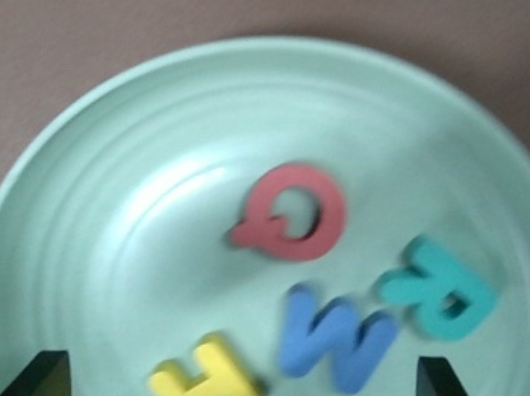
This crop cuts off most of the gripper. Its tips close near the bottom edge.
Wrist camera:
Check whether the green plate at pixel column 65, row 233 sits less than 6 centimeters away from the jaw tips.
No
